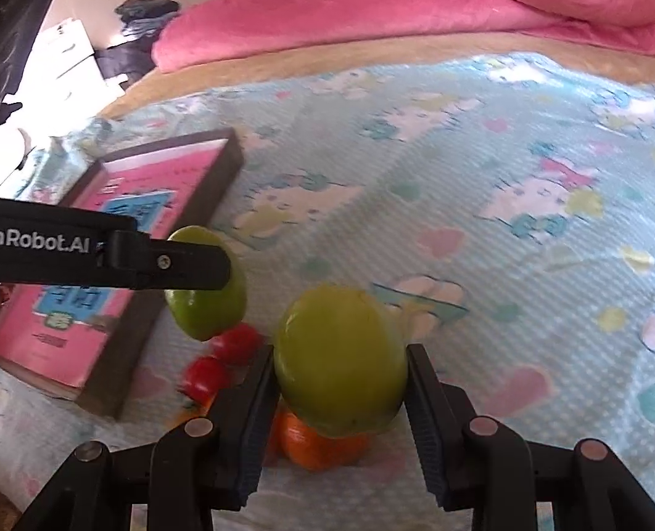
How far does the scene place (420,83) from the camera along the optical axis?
430mm

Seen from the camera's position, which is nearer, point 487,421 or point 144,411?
point 487,421

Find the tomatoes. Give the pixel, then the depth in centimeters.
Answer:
[222,359], 21.6 centimeters

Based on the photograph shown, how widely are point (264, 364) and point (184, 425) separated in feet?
0.112

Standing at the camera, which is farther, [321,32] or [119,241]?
[321,32]

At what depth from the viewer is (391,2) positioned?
601 millimetres

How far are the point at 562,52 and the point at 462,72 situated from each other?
23.8 centimetres

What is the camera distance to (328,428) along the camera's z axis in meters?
0.106

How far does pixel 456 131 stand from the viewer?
0.341 meters

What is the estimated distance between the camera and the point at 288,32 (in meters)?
0.669

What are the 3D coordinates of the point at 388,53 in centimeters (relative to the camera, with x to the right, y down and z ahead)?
(9.3, -33.4, 52.6)

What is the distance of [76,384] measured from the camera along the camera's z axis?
22.4cm

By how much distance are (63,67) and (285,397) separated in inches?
68.19

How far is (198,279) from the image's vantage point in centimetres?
14.5

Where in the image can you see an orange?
(319, 442)

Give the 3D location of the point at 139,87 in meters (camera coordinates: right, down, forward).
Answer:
(-0.483, -0.448, 0.799)

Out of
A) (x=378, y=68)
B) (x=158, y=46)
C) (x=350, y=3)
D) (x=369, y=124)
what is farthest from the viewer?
(x=158, y=46)

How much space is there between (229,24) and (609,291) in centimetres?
87.6

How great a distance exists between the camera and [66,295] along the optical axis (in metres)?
0.297
